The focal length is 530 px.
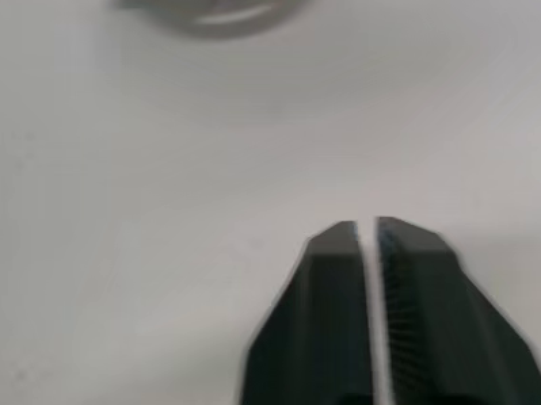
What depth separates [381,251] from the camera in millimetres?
87

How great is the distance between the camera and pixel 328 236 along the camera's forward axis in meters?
0.087

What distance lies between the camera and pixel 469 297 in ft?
0.225

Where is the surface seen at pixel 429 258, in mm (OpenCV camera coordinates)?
(23, 8, 74)

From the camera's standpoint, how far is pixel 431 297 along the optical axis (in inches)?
2.70

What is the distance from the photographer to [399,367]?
74mm

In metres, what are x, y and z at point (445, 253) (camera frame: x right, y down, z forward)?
(0.025, 0.007, 0.075)

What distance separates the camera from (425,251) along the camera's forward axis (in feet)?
0.248

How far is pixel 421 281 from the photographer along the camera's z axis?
7.1 cm

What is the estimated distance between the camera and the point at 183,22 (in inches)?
5.86

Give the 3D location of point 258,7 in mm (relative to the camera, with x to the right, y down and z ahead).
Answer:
(-3, -55, 149)

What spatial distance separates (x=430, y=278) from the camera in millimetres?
71

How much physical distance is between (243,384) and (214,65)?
9.6 centimetres
